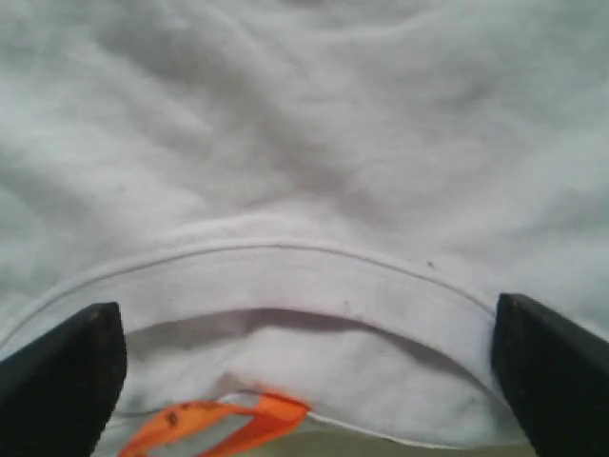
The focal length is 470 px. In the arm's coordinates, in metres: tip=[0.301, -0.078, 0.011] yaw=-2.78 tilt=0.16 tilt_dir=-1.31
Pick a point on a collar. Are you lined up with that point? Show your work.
Collar: pixel (286, 276)
Spot straight below the gripper: (307, 307)
Offset right in the image ≈ -0.006 m
Offset up in the image ≈ 0.009 m
Image right, in the arm's axes = (cos(yaw), sin(yaw)) = (cos(-2.78), sin(-2.78)) = (-0.935, -0.354)
Image up, in the arm's axes = (-sin(yaw), cos(yaw)) = (0.354, -0.935)
Move = offset right × image right + offset up × image up = -0.006 × (-0.935, -0.354) + 0.009 × (0.354, -0.935) = (0.009, -0.006) m
Goal = tip + move = (0.301, -0.078) + (0.009, -0.006) = (0.310, -0.084) m
Distance to move = √(0.009² + (-0.006)²) = 0.011 m
Lined up (within 0.02 m)? 0.011 < 0.02, so yes
